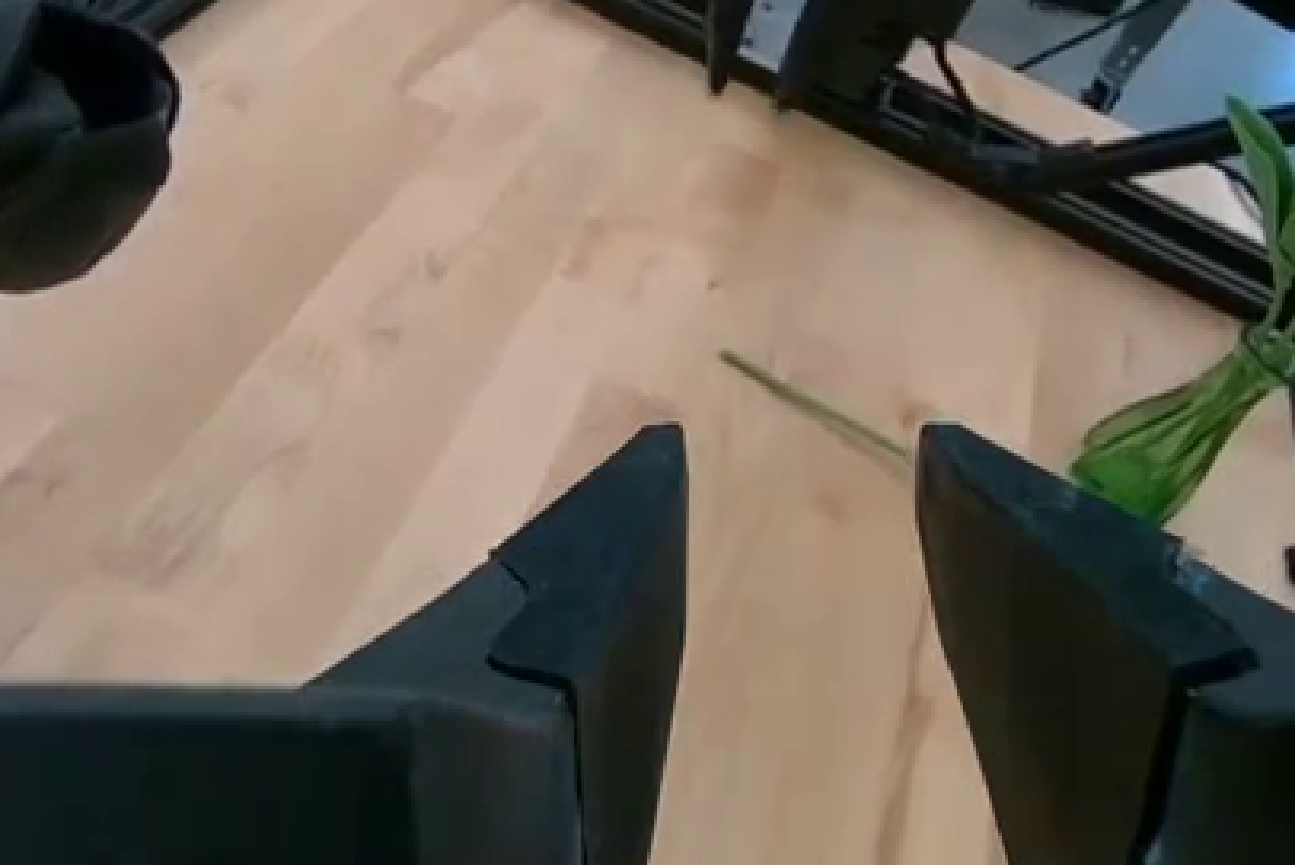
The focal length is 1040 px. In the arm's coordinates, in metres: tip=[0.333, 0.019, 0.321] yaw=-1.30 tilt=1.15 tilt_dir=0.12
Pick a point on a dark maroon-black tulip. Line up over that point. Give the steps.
Dark maroon-black tulip: at (11, 135)
Where the gripper would land: below the picture
Error right in the picture ~ -0.096 m
Error up in the picture ~ 0.039 m
Picture right, in the arm's axes = (cos(yaw), sin(yaw)) = (cos(-1.30), sin(-1.30)) = (0.267, -0.964)
Picture up, in the arm's axes = (-sin(yaw), cos(yaw)) = (0.964, 0.267)
Move = error right * picture right + error up * picture up = -0.096 * (0.267, -0.964) + 0.039 * (0.964, 0.267) = (0.012, 0.103) m
Target = tip + move = (0.333, 0.019) + (0.012, 0.103) = (0.345, 0.122) m
Distance to move = sqrt(0.012**2 + 0.103**2) = 0.104 m
Lined up already (within 0.02 m)? 0.104 >= 0.02, so no
